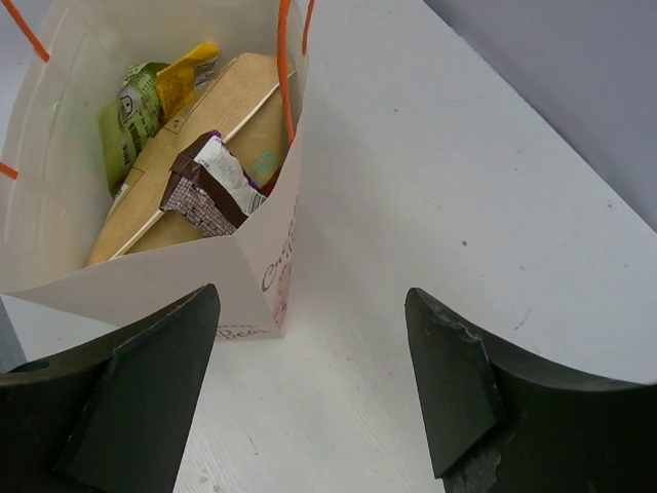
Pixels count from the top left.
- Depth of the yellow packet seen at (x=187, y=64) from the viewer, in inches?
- 11.7 inches
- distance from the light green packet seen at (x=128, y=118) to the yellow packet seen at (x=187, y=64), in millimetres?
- 62 millimetres
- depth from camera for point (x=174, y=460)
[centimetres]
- 10.8 centimetres
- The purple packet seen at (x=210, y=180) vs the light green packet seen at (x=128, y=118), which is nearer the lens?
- the purple packet
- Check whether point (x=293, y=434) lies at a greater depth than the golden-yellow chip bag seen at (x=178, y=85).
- yes
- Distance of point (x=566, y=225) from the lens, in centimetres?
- 50.3 centimetres
